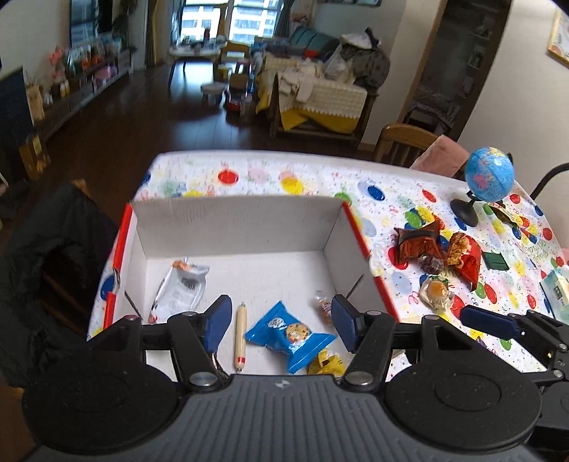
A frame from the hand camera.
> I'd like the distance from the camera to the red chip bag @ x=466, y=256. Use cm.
around 40.2 cm
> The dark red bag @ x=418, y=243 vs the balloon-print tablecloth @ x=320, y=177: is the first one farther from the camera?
no
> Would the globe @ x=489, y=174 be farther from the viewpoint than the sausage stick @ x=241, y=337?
yes
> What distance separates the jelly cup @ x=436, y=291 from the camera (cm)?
around 36.7 cm
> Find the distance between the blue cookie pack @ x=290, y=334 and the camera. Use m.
around 0.275 m
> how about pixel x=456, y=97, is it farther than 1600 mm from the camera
yes
